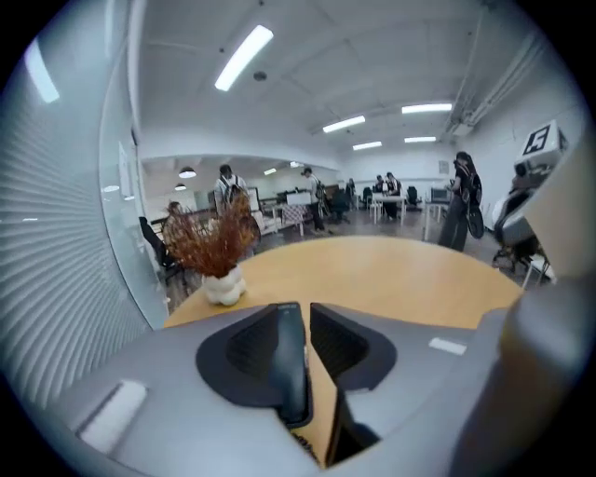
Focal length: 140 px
The distance between the lens and point (201, 307) is 0.30 m.
Point (364, 293) has a depth from the camera of 0.30 m.
From the viewpoint of this photo, point (247, 120) is 2.76 m away.
The Euclidean distance from point (285, 118) to point (278, 148) measures 1.00 m.
Along the camera's viewing axis, point (285, 118) is 3.45 m out.
Of point (184, 224) and point (278, 148), the camera is closer to point (184, 224).
